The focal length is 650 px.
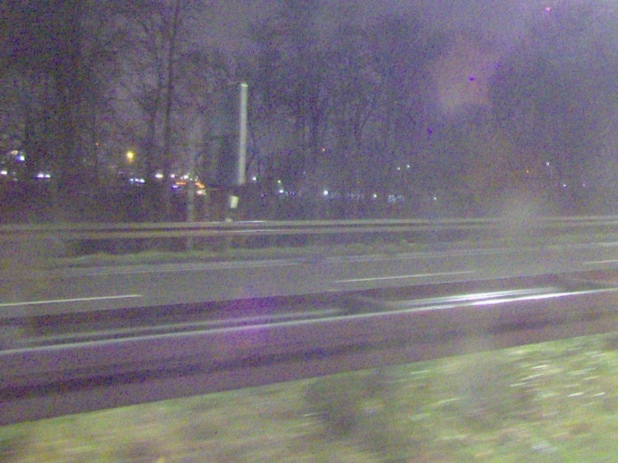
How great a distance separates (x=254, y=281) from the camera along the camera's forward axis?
999 centimetres

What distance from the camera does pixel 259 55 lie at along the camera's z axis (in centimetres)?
4340

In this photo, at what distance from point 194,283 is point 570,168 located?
142ft

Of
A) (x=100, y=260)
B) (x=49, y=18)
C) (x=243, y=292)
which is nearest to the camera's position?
(x=243, y=292)

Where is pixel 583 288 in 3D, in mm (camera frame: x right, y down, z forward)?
(2066, 419, 4742)

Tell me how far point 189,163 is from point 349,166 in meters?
6.11

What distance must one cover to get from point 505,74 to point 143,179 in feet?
144

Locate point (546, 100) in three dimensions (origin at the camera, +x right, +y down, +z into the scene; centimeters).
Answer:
(1813, -962, 4752)

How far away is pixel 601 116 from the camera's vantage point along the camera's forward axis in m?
26.2

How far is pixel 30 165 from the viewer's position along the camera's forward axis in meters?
19.6

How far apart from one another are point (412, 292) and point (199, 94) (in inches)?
306

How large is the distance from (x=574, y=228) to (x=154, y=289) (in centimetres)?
1479

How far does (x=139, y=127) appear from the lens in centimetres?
1711

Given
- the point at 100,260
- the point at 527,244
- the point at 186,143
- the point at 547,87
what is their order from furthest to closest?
the point at 547,87 → the point at 527,244 → the point at 186,143 → the point at 100,260

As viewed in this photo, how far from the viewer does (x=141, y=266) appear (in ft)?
42.3

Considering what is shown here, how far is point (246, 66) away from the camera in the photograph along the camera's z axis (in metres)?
52.7

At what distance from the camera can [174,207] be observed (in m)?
15.0

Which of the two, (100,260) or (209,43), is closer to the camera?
(100,260)

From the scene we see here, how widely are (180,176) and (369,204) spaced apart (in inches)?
271

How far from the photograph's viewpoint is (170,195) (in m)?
16.9

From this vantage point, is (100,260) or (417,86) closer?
(100,260)

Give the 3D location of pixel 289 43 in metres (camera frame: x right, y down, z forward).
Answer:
(-1.23, -11.45, 40.85)

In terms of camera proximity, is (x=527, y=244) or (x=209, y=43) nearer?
(x=527, y=244)
